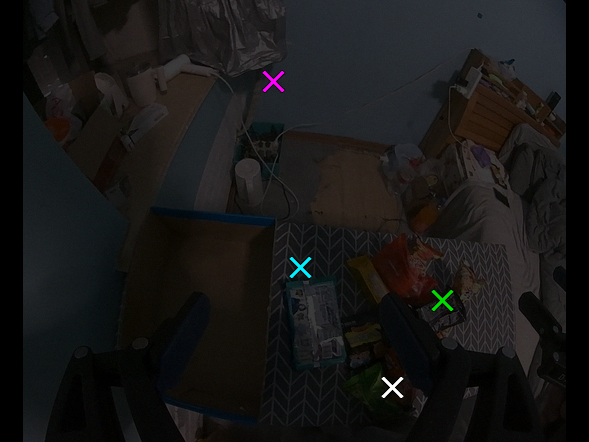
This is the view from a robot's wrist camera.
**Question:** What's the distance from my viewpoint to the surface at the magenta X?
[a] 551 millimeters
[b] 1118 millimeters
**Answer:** b

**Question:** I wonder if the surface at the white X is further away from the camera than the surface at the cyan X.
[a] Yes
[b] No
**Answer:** b

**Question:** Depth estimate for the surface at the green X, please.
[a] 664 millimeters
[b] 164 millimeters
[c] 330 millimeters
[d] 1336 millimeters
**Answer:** c

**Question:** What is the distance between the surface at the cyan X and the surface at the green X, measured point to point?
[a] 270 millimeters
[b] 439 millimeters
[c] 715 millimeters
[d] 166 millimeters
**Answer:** a

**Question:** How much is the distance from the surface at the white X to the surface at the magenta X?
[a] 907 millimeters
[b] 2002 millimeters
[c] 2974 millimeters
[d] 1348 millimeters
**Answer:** d

